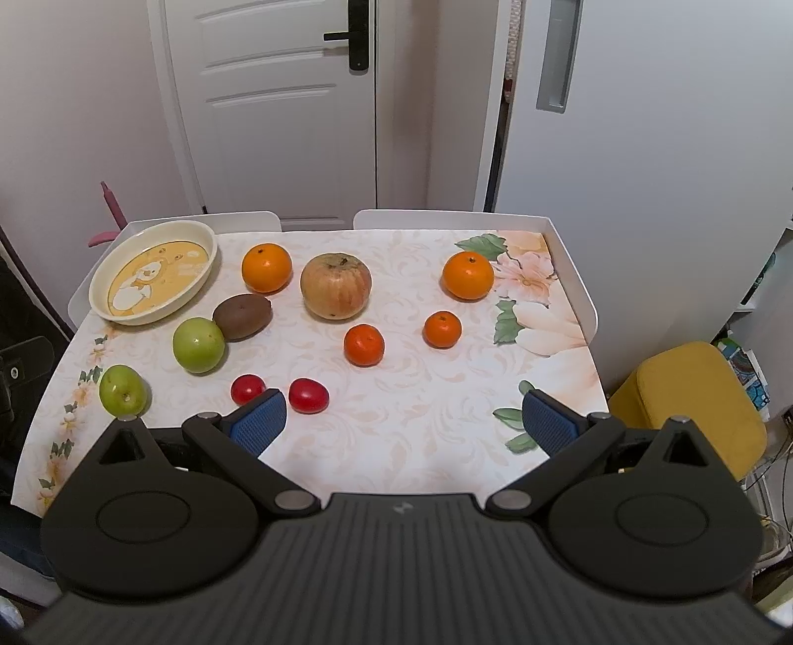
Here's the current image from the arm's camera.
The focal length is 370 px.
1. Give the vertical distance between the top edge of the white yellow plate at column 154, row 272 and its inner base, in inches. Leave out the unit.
1.1
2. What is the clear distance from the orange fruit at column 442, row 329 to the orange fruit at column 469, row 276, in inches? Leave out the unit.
1.9
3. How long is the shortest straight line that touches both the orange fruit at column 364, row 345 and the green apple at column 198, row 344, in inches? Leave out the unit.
4.7
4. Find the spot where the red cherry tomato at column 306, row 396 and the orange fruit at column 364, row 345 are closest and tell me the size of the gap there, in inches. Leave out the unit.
1.7
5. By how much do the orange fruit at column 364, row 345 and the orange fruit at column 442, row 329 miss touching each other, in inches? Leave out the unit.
1.7
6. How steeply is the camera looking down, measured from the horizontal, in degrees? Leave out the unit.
49
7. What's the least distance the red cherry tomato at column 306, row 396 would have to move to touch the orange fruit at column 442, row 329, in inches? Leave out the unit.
4.4
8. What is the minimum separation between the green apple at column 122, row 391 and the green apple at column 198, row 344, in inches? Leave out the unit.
1.7
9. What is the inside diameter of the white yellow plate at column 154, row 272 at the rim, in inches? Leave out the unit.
7.6
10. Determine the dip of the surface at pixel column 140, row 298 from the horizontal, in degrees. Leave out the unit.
3
